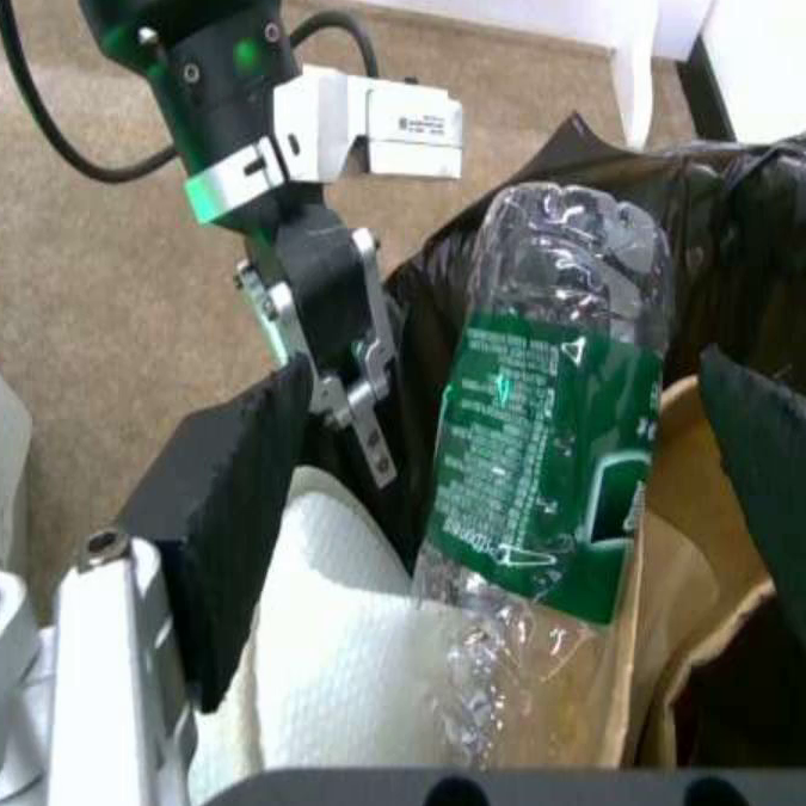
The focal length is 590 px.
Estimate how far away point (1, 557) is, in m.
0.36
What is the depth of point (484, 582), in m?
0.15
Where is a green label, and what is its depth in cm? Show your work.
Position in the image: (547, 428)
Opposite edges: (439, 445), (642, 487)
Apparent size = √((642 - 439)² + (487 - 445)²) = 207 px
Actual size ≈ 5.6 cm
Depth = focal length · actual size / apparent size = 590 · 5.6 / 207 = 16.0 cm
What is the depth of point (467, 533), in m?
0.16
